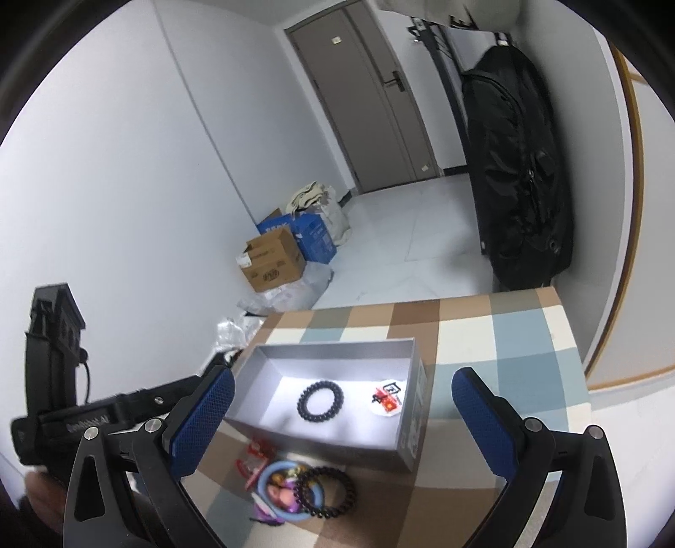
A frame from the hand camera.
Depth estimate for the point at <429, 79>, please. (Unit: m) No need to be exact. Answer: Roughly 1.54 metres.
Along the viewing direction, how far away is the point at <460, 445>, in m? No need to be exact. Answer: Roughly 0.17 metres.
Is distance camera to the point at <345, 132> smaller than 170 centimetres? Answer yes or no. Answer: No.
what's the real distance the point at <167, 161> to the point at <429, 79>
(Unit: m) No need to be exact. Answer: Roughly 2.03 metres.
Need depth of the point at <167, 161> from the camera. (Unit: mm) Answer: Roughly 850 millimetres.
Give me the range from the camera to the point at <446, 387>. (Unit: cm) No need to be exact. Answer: Roughly 22 centimetres.
